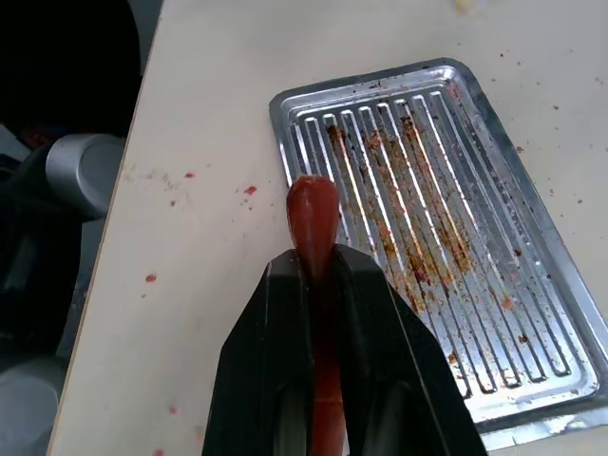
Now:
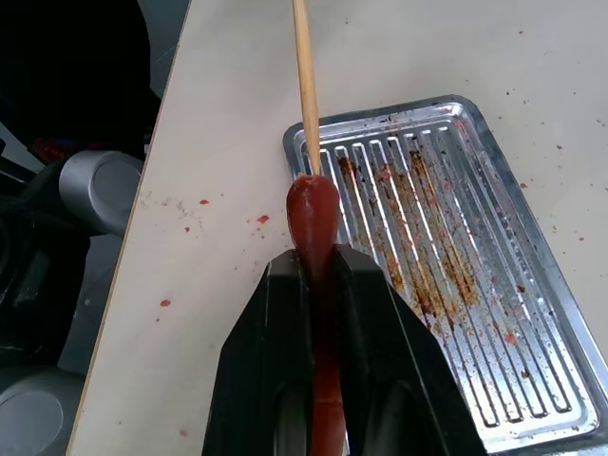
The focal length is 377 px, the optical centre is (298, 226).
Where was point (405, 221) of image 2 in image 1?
[397, 188]
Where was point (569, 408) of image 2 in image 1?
[568, 372]
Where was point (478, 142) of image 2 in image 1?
[471, 105]
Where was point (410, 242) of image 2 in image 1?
[403, 209]
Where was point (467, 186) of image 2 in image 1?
[461, 151]
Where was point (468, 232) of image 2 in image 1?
[462, 197]
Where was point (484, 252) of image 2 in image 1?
[480, 217]
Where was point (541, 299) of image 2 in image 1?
[538, 262]
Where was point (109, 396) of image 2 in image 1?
[95, 374]
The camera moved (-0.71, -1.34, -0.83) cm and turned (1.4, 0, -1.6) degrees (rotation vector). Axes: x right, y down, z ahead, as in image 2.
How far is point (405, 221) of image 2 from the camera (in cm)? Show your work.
Match in image 1: (397, 188)
Lens distortion: small
Corrected for the turn = (397, 188) rotated by (-1.4, 0, 1.6) degrees = (398, 200)
Parallax in y = 200 - 221 = -21 px
Pixels from centre = 200 - 226 = -26 px
Depth = (focal length * move down - pixels from centre * move ahead) / parallax = (377 * (-1.34) - (-26) * (-0.83)) / (-21) = (-505.18 - 21.58) / (-21) = -526.76 / (-21) = 25.1 cm
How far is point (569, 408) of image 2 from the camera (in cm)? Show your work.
Match in image 1: (568, 372)
Lens distortion: small
Corrected for the turn = (568, 372) rotated by (-1.4, 0, 1.6) degrees = (566, 390)
Parallax in y = 390 - 408 = -18 px
Pixels from centre = 390 - 226 = 164 px
Depth = (focal length * move down - pixels from centre * move ahead) / parallax = (377 * (-1.34) - 164 * (-0.83)) / (-18) = (-505.18 - (-136.12)) / (-18) = -369.06 / (-18) = 20.5 cm
